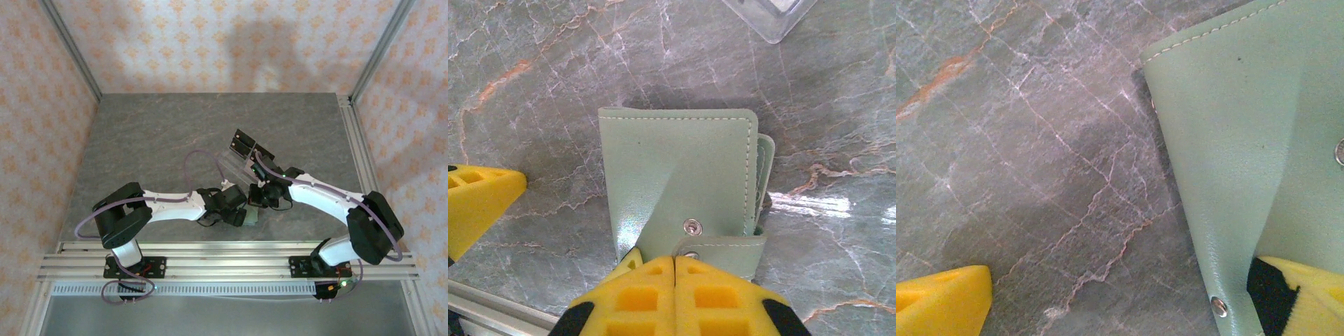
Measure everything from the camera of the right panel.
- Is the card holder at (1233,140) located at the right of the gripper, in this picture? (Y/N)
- Y.
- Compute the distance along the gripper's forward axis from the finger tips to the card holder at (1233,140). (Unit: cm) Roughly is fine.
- Around 1cm.
